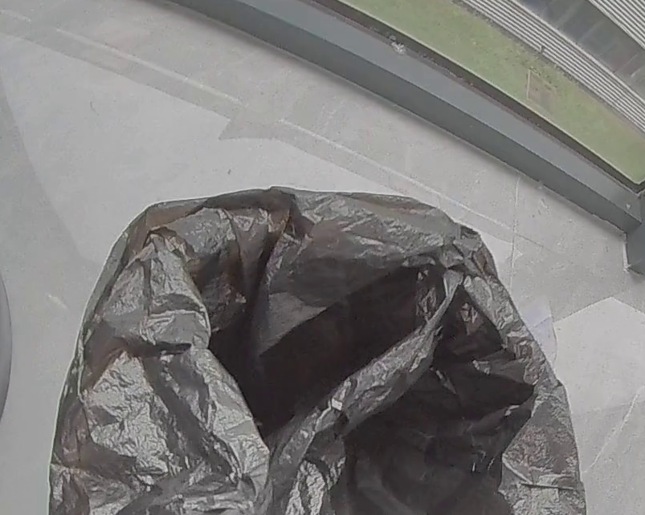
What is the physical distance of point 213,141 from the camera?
47.5 centimetres

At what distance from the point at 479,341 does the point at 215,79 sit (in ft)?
1.51

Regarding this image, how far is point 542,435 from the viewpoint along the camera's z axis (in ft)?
0.58

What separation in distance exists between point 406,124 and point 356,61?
0.365 feet

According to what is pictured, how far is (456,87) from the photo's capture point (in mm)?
565

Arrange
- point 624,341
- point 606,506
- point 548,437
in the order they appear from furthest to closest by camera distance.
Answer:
point 624,341, point 606,506, point 548,437

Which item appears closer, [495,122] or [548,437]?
[548,437]

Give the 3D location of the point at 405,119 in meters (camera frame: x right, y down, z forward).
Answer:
(0.109, -0.195, 0.570)

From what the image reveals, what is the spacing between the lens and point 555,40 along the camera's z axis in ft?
1.59

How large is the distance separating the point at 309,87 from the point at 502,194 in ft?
1.02

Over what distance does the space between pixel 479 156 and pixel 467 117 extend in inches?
2.59

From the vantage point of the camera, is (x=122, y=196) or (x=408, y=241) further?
(x=122, y=196)

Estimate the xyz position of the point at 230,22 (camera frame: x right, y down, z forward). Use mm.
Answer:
(-140, -315, 545)

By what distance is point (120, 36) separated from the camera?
1.641 ft

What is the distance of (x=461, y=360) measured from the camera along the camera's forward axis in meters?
0.21

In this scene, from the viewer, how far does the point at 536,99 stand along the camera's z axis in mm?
572

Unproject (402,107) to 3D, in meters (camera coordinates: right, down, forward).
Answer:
(0.105, -0.215, 0.576)

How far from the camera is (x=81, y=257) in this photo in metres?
0.39

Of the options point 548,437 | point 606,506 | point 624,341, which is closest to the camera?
point 548,437

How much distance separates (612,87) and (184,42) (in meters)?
0.61

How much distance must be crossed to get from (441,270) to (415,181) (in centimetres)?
36.0

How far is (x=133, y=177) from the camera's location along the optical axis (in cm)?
43.5

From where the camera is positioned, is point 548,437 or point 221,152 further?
point 221,152
